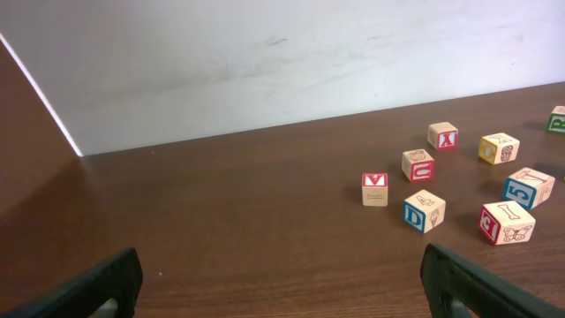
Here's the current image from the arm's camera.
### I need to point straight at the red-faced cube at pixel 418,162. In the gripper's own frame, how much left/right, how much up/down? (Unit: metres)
right by 0.179; down by 0.096

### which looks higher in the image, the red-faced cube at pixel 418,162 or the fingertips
the red-faced cube at pixel 418,162

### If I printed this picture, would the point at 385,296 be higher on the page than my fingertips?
no

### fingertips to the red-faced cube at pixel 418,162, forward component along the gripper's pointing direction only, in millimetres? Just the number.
264

